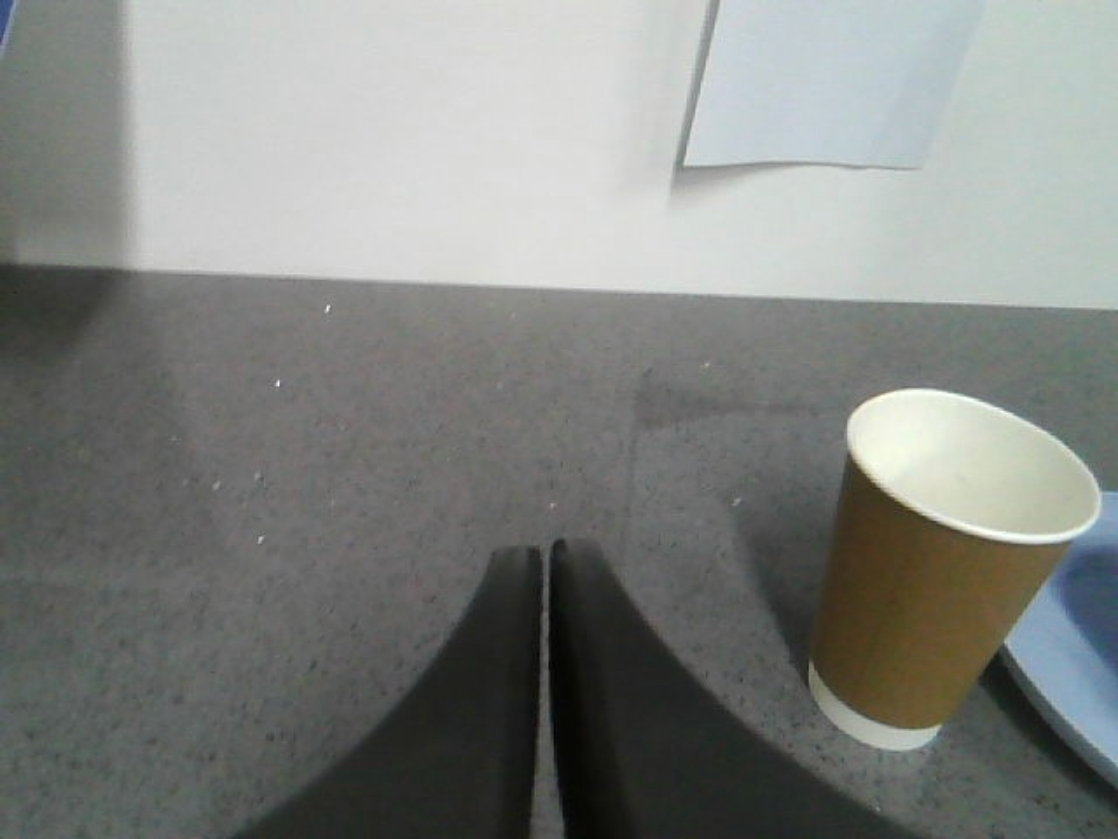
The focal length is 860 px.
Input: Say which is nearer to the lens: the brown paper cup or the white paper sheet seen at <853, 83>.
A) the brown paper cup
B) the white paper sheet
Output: A
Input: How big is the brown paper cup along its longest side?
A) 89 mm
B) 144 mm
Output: B
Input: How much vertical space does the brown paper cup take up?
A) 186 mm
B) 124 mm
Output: B
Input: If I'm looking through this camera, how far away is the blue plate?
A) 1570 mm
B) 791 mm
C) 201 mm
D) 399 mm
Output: D
